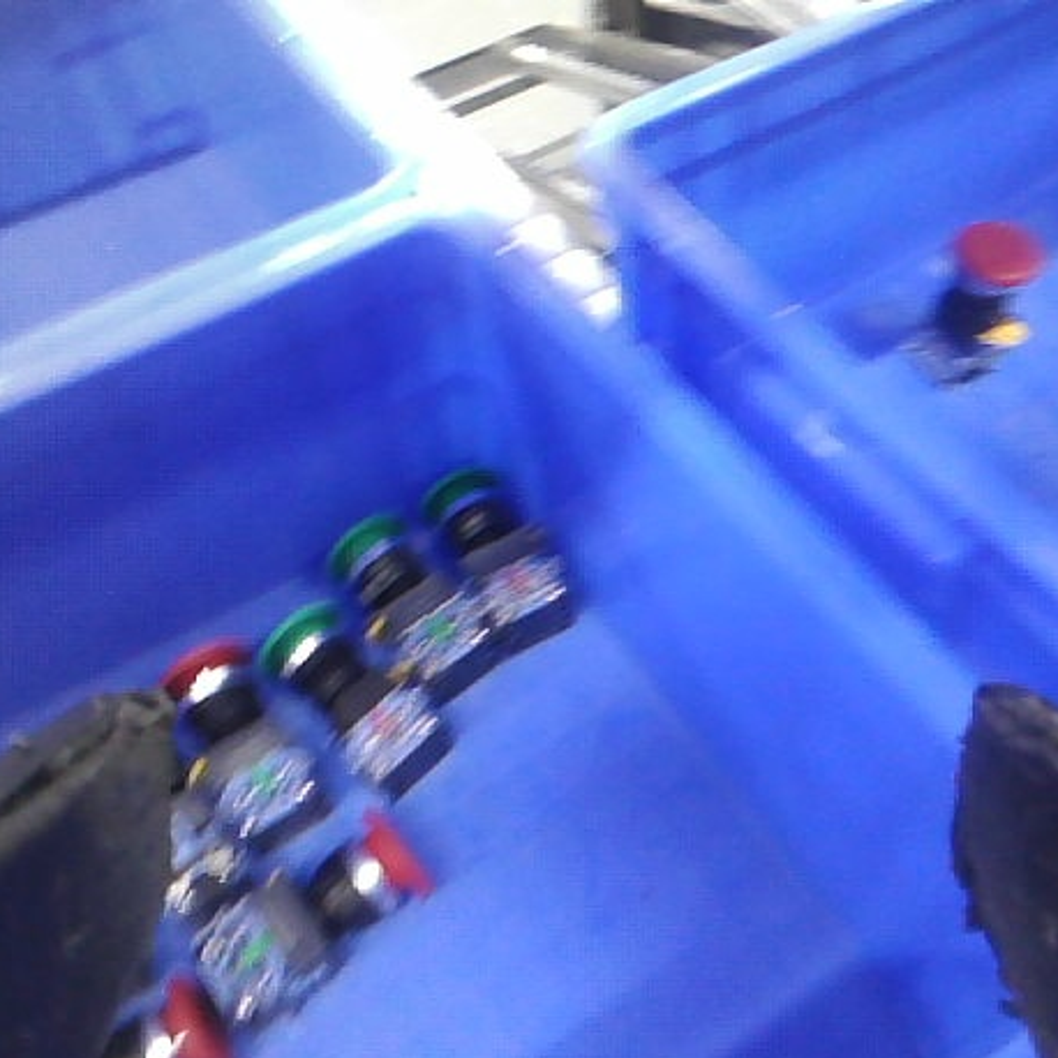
From the viewpoint of the camera, is the dark red button at <1001, 255> to the right or left of the blue crate at <791, 190>?
right
Is the dark red button at <1001, 255> too wide for the jaws at an opening of 5 cm? Return a boolean.
False
